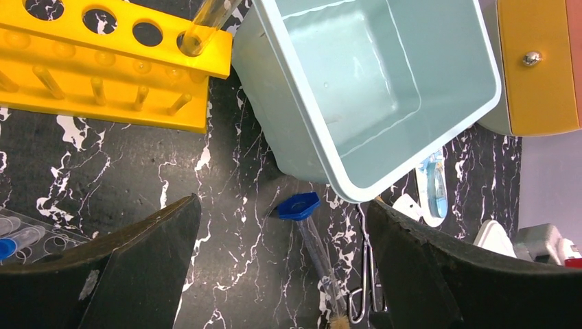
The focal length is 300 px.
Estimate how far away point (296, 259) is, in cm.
38.6
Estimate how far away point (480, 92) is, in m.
0.380
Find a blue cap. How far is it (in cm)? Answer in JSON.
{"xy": [296, 209], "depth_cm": 34.8}
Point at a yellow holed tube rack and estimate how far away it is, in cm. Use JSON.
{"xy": [77, 72], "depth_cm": 26.8}
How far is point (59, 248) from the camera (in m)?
0.263
